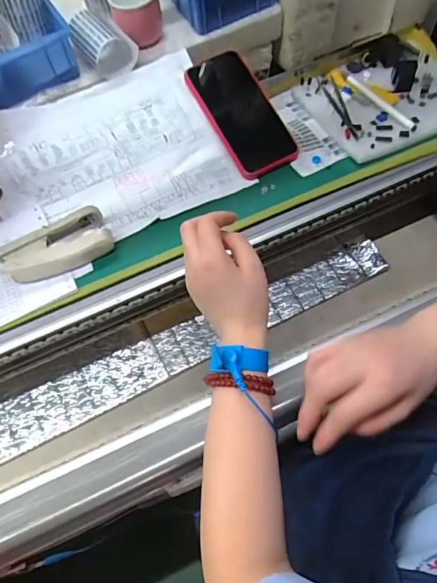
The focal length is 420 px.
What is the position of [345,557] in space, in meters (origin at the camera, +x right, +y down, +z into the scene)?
(0.136, 0.287, 0.416)

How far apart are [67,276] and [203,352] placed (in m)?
0.183

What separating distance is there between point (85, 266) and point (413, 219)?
45.5 centimetres

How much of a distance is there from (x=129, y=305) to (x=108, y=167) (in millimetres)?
178

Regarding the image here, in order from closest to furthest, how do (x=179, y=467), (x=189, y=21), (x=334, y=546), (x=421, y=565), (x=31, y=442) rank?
1. (x=421, y=565)
2. (x=179, y=467)
3. (x=334, y=546)
4. (x=31, y=442)
5. (x=189, y=21)

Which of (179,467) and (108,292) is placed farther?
(108,292)

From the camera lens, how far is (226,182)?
526 millimetres

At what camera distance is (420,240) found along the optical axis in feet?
2.002

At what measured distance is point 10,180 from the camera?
0.513 metres

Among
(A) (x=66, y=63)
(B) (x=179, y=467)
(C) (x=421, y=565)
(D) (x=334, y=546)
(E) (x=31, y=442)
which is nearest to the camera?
(C) (x=421, y=565)

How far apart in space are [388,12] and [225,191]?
438 millimetres

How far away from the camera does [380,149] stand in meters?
0.522

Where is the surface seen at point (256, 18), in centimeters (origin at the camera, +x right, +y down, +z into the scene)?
(5.2, -36.5, 63.0)

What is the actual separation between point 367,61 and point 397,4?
7.18 inches

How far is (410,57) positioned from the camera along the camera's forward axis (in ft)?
1.996

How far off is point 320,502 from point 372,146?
0.424 meters

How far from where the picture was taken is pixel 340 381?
0.991ft

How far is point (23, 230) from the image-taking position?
501 mm

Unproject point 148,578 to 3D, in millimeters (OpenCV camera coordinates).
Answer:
(-166, 690, 923)

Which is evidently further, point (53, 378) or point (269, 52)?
point (269, 52)

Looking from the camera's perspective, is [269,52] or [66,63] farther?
[269,52]

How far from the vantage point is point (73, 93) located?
56.6 centimetres

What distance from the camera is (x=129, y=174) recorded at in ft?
1.752
